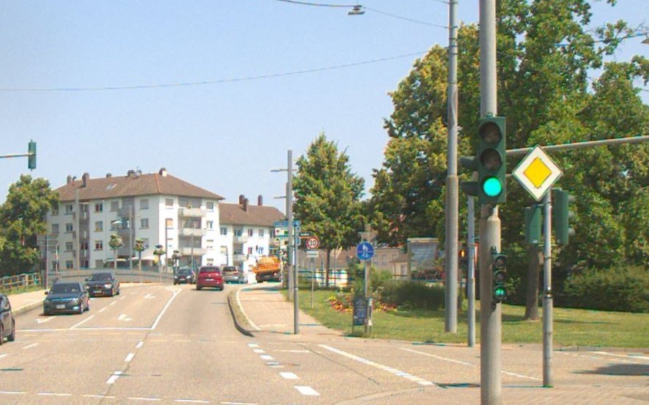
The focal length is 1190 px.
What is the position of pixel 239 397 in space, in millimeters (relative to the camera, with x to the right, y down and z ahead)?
(-1237, 2733, 17352)

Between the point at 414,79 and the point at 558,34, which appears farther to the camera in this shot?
the point at 414,79

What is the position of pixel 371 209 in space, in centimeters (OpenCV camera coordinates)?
(287, 44, 7531)

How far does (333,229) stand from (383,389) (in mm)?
54113

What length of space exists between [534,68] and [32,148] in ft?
75.6

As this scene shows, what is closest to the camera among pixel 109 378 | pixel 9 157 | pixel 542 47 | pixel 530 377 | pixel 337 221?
pixel 109 378

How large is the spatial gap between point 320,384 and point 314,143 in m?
56.3

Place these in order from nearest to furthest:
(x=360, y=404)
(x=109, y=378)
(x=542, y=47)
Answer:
(x=360, y=404), (x=109, y=378), (x=542, y=47)

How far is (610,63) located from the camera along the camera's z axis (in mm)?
53293

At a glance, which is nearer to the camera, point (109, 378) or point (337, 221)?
point (109, 378)

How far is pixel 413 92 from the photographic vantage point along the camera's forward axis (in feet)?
252

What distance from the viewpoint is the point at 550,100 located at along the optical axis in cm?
5342

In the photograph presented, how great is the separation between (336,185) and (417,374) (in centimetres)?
5205

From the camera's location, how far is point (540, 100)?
53478 mm

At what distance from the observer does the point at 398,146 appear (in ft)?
245

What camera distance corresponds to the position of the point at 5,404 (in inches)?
607

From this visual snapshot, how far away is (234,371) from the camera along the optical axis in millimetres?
22881

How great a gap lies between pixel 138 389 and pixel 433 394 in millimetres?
4605

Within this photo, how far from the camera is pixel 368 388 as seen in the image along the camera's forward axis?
19665 millimetres

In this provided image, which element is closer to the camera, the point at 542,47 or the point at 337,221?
the point at 542,47

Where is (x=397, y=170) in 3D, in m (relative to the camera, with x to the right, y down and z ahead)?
(4.42, -1.87, 74.57)

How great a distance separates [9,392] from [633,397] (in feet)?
29.4

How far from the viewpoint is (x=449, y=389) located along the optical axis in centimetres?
1949
